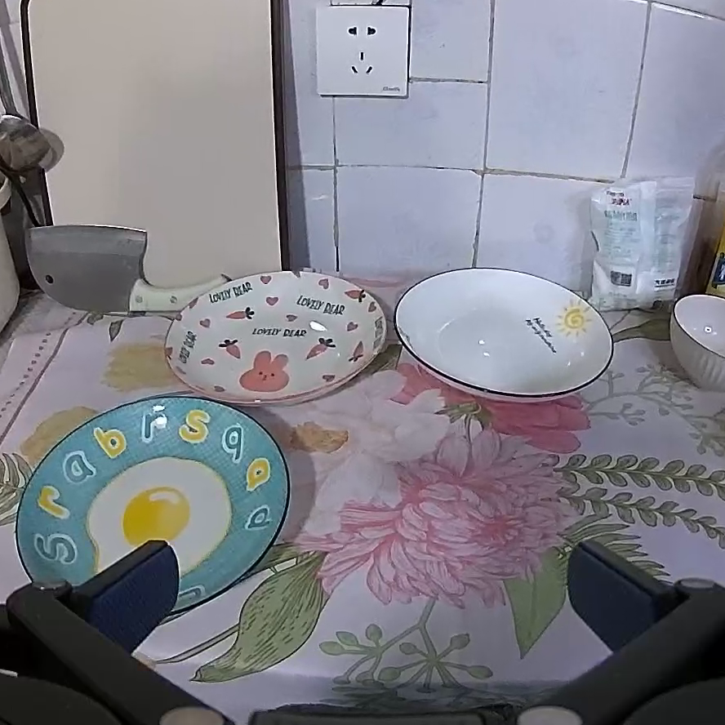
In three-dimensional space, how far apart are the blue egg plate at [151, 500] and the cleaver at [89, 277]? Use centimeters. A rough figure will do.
about 32 cm
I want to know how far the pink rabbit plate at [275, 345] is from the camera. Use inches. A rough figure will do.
about 23 in
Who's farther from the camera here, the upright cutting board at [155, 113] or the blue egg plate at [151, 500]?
the upright cutting board
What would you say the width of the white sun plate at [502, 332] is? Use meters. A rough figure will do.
about 0.21 m
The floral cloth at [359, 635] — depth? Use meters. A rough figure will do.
about 0.36 m
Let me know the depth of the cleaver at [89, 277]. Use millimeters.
about 622 mm
